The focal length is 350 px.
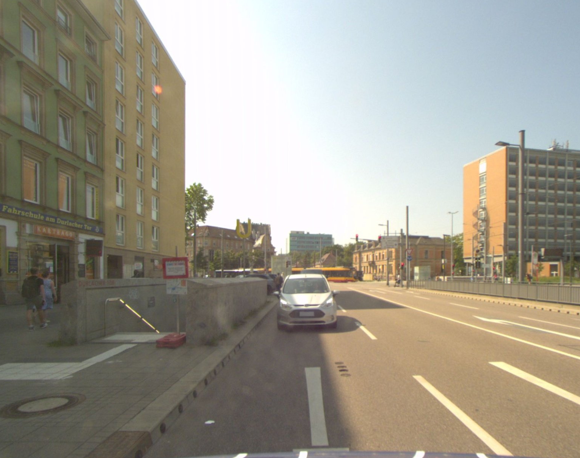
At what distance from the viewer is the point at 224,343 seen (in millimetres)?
7790

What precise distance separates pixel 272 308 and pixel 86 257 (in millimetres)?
12510

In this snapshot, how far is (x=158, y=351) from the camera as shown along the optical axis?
639cm

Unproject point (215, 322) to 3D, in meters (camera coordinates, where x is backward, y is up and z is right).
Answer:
(-7.48, -2.09, -1.65)

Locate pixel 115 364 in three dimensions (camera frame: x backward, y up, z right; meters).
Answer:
(-5.91, -2.40, -3.07)

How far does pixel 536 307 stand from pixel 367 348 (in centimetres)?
1243

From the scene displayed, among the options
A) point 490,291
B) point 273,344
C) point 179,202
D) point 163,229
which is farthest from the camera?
point 179,202

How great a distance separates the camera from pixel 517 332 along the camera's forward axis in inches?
346

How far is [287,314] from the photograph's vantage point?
9.28 metres

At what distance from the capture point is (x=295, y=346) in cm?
770

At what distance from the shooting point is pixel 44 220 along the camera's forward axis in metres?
18.1

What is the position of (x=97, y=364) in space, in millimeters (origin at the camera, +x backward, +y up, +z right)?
(-6004, -2414, -3411)

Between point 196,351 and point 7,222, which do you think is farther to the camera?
point 7,222

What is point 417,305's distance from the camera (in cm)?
1660

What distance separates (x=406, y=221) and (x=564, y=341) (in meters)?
31.4

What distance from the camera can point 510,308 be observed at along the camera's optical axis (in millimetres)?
15661

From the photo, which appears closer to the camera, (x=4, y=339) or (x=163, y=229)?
(x=4, y=339)

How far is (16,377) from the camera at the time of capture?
5355mm

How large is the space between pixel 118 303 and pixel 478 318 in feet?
37.6

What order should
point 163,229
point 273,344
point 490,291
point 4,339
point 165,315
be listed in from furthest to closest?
point 163,229 → point 490,291 → point 165,315 → point 4,339 → point 273,344

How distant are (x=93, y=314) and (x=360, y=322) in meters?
7.71

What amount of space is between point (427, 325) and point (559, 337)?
323 centimetres

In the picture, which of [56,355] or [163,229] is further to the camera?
[163,229]
